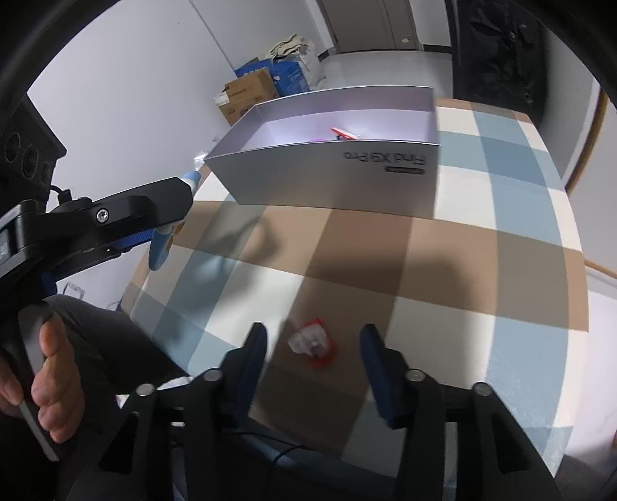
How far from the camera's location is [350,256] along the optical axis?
16.0cm

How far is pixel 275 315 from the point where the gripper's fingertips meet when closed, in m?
0.039

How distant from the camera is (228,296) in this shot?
176mm

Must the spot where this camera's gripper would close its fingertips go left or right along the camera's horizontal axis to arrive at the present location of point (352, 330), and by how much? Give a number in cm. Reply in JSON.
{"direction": "right", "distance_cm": 2.1}

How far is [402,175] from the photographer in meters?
0.129

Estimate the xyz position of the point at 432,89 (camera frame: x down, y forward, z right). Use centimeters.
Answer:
(-14.2, 13.3, 9.4)

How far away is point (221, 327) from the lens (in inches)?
6.50

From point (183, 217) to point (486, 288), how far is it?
0.548ft

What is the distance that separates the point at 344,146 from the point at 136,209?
11.2 cm

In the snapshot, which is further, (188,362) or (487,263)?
(188,362)

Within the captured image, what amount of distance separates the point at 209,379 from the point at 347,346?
0.083 meters

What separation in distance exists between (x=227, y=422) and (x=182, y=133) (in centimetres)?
120.7

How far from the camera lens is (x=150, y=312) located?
0.654ft

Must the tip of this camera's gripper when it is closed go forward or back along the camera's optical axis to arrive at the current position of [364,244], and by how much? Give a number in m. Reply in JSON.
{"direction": "forward", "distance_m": 0.032}

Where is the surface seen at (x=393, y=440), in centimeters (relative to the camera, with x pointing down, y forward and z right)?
(9.2, 9.7, 4.2)

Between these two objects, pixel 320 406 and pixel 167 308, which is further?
pixel 167 308

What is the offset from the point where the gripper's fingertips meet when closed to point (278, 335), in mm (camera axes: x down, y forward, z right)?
(8, 19, -25)

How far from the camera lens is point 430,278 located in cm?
13.5

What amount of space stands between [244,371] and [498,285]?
14.8cm

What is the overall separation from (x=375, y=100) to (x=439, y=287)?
16.7 cm

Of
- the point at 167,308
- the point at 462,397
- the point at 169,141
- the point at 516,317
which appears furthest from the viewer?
the point at 169,141

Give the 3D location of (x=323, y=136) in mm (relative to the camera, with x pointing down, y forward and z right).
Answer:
(-140, 226, 9)

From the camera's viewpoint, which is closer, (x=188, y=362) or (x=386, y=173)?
(x=386, y=173)

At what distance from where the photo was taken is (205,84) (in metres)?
0.846

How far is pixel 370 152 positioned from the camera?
0.123 m

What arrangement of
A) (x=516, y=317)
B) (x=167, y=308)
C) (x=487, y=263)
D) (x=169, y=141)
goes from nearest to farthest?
(x=516, y=317), (x=487, y=263), (x=167, y=308), (x=169, y=141)

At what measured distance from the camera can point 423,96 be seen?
145 mm
